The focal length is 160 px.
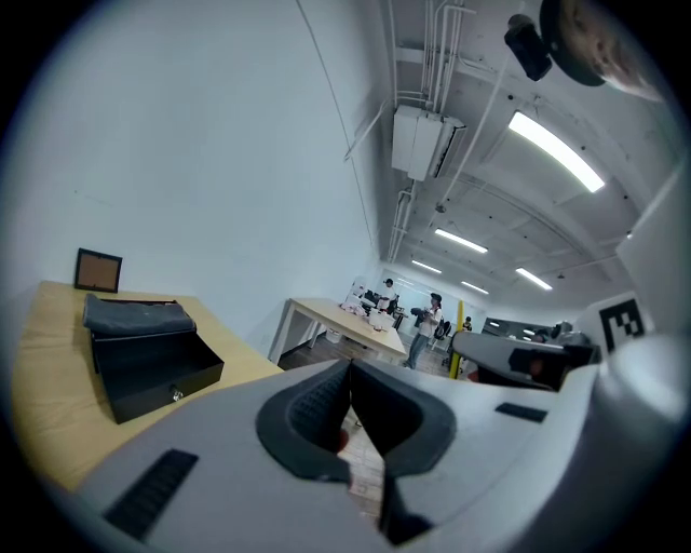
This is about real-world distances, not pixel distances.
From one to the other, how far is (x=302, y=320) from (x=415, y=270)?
4.152 metres

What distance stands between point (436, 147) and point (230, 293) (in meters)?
2.419

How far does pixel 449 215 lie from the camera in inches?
139.14

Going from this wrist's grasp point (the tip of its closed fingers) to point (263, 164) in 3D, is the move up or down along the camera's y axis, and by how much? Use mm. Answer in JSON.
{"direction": "up", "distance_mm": 581}

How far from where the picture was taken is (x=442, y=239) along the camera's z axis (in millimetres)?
4505

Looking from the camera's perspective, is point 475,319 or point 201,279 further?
point 475,319

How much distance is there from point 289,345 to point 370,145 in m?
2.432

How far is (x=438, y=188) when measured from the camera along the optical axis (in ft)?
9.505

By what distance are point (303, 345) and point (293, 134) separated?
7.047 feet

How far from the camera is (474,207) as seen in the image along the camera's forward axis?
285.2 centimetres

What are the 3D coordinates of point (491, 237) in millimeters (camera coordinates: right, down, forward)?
(3684, -1045, 3292)

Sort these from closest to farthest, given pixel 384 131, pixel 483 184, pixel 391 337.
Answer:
pixel 391 337
pixel 384 131
pixel 483 184

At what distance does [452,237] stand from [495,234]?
146.3cm

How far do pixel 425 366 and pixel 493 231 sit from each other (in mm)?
3625

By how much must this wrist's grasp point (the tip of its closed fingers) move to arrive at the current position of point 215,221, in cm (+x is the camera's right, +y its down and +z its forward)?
(-53.8, -27.8, 41.9)

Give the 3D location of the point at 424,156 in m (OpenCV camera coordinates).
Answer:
(0.950, -1.501, 1.614)

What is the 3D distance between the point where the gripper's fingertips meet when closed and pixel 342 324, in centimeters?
108.2

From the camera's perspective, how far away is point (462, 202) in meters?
2.911

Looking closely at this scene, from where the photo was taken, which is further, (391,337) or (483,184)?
(483,184)

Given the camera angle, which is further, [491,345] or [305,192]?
[305,192]

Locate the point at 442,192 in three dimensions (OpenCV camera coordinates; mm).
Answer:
(2025, -1827, 2969)

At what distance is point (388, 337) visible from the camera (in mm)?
1290

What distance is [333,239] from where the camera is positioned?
166.8 centimetres

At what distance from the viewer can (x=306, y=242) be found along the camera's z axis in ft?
4.045

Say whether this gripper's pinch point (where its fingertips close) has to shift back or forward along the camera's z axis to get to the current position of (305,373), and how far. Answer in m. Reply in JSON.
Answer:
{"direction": "back", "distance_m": 0.026}

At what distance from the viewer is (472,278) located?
14.484 feet

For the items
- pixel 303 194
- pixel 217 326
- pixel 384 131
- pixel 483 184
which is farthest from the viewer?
pixel 483 184
